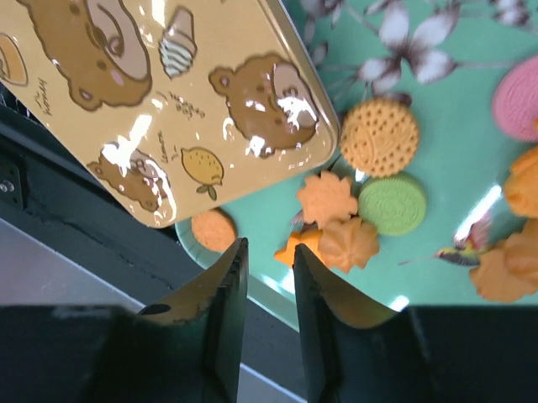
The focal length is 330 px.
If the arm must approach the lid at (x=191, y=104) from the side without crossing over the orange cookie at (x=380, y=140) in the image, should it come from the left or right?
Left.

If someone looks at this photo as it is, which side, left or right, should they search for the orange cookie?
Right.

On a round trip from its current spot to the lid and back, does the gripper's return leg head left in the camera view?
No.

